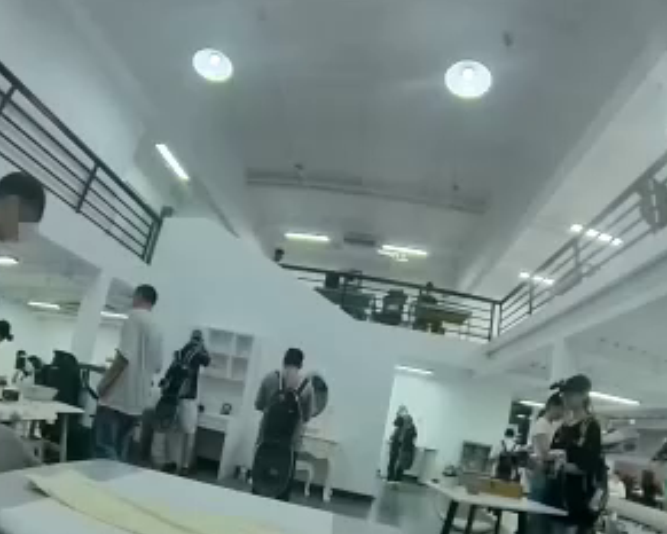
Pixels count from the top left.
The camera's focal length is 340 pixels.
Query: The surface at (438, 177) — depth (m)? Use a full sentence.
Result: The range from the camera to the surface at (438, 177) is 7.46 m.
Query: Please determine whether the surface at (448, 101) is closer to the camera than the surface at (365, 195). (yes/no)
Result: Yes
Query: Compute the depth of the surface at (411, 69) in camera coordinates. [m] Use a full sentence.
Result: Relative to the camera, the surface at (411, 69) sits at a depth of 5.43 m.
Query: Depth estimate for the surface at (367, 473), please. [m] Use a full sentence.
Result: The surface at (367, 473) appears at a camera distance of 4.06 m.
Query: Along the viewing direction, how far away is the surface at (546, 161) (m)? Use a full sentence.
Result: The distance from the camera to the surface at (546, 161) is 5.49 m.
Query: The surface at (438, 177) is how far from the surface at (546, 161) (m)? Reply in plain English.
Result: Straight-line distance, the surface at (546, 161) to the surface at (438, 177): 2.34 m.
Query: The surface at (438, 202) — depth (m)? Use a full sentence.
Result: The distance from the camera to the surface at (438, 202) is 8.18 m.
Query: Tell me the distance between the surface at (365, 195) and the surface at (411, 69). [m] Use a full sentence.
Result: The distance separating the surface at (365, 195) and the surface at (411, 69) is roughly 3.53 m.
